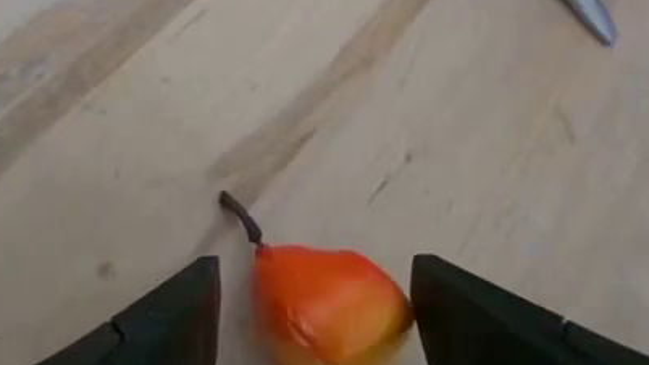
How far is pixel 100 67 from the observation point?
122 mm

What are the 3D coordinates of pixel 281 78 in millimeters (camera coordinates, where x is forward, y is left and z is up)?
(137, 12, 28)

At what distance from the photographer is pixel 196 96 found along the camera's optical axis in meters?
0.13

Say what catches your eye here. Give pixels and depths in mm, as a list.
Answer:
- pear-like fruit (333, 317): 97 mm

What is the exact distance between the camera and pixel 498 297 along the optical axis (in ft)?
0.28

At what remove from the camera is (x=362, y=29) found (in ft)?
0.49

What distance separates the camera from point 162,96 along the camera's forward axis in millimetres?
125

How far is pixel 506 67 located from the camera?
0.16 meters

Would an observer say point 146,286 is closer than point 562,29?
Yes

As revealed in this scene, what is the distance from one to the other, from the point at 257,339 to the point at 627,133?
13.2cm

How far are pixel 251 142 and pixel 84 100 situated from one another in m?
0.04

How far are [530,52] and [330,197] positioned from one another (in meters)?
0.08

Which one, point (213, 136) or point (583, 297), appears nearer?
point (213, 136)

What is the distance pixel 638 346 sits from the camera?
0.497ft

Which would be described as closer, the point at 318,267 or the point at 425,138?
the point at 318,267

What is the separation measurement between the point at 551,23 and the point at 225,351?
0.14 metres

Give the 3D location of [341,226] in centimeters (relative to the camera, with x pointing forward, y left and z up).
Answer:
(13.2, -0.4, -1.1)

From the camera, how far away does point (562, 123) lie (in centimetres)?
16.5
